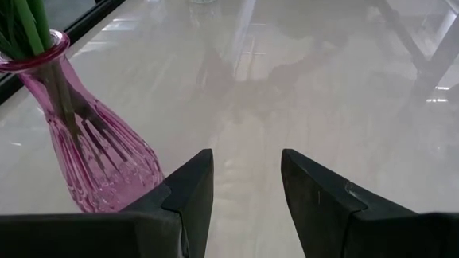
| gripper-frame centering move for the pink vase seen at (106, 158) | left by 3 in, down by 1 in |
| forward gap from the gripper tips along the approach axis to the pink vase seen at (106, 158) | 2 in |
